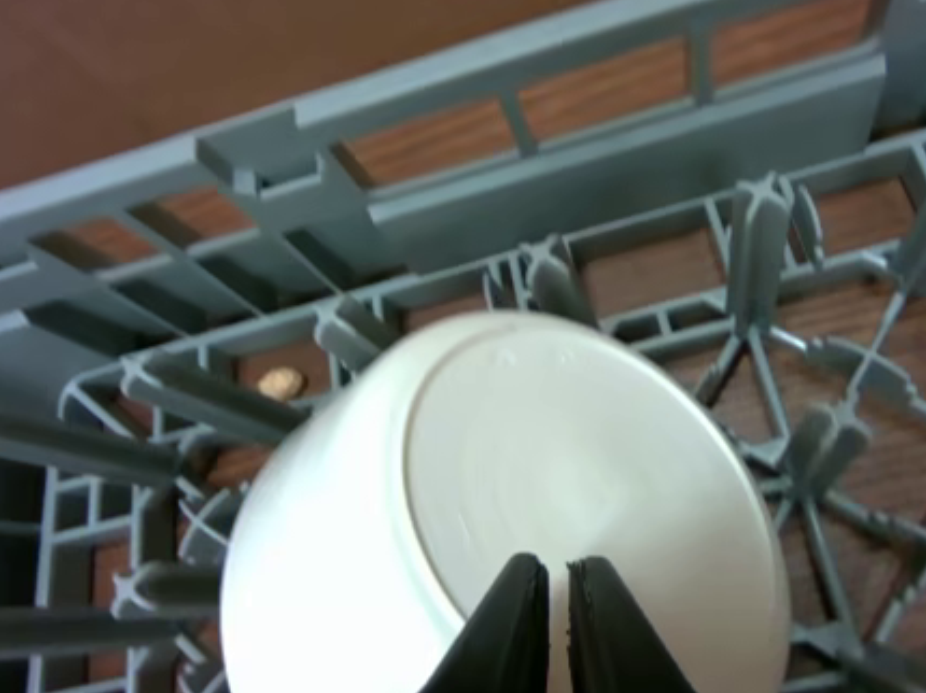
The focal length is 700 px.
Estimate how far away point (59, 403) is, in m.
0.27
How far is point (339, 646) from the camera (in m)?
0.11
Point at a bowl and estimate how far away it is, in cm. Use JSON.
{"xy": [487, 491], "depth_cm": 11.9}
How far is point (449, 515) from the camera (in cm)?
11.4
